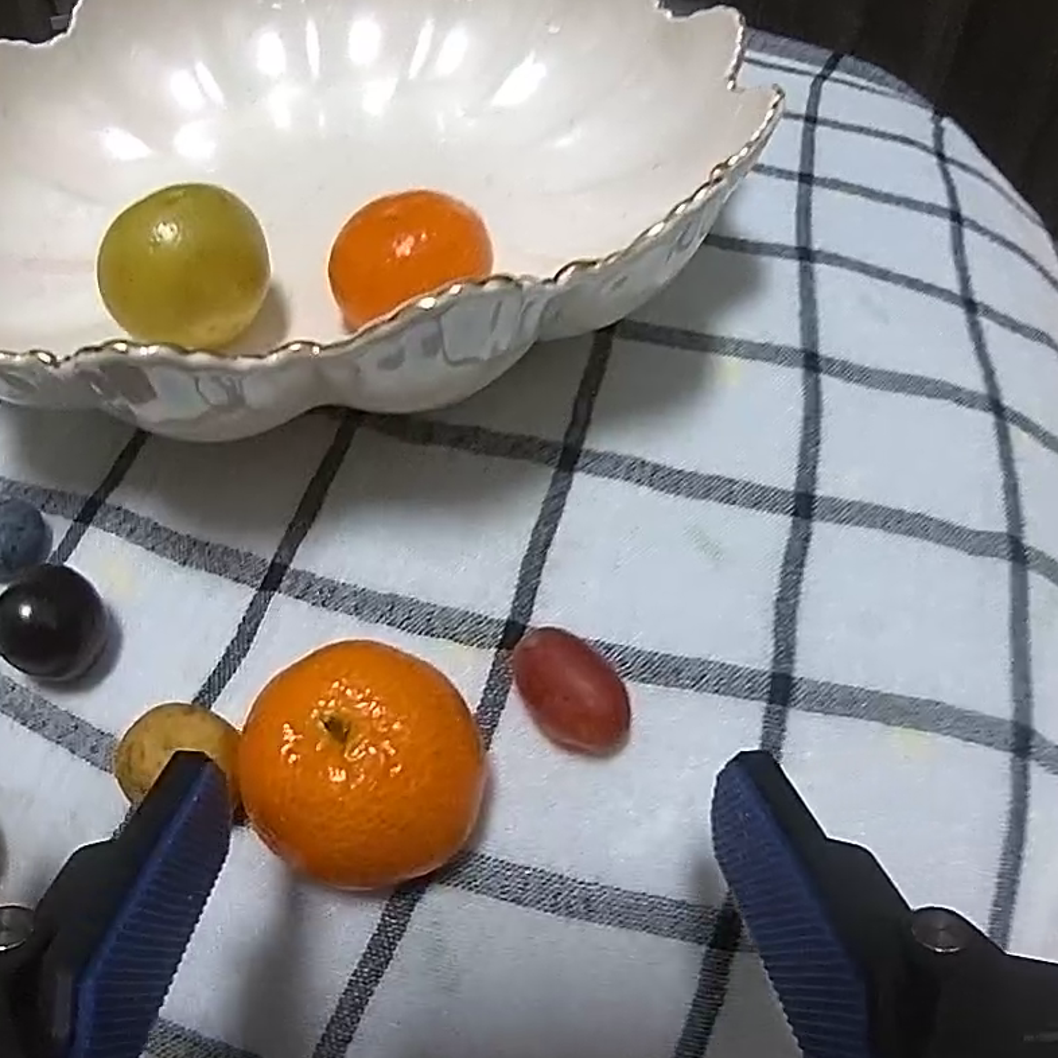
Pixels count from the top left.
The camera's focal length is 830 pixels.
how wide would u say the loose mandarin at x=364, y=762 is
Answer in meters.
About 0.046 meters
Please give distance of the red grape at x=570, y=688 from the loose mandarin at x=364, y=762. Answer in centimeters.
About 4.7 centimeters
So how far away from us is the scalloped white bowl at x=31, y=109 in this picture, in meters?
About 0.260 meters
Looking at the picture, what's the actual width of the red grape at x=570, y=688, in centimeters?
About 2.0 centimeters
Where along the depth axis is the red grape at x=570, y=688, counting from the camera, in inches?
About 6.4 inches
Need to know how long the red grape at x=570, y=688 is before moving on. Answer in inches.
About 1.2 inches
